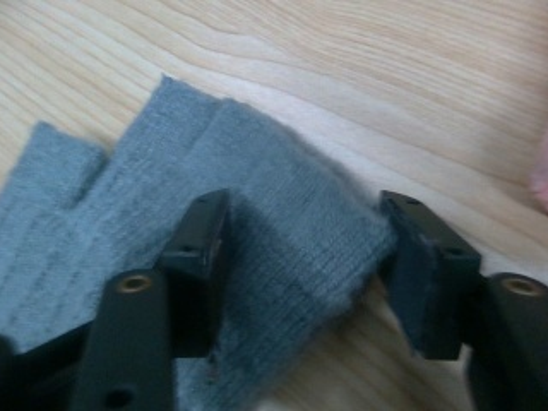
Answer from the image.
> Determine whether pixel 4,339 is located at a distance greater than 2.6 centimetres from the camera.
Yep.
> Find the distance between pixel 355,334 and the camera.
That's 10.4 centimetres.
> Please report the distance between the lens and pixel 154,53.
Its depth is about 15.4 centimetres.
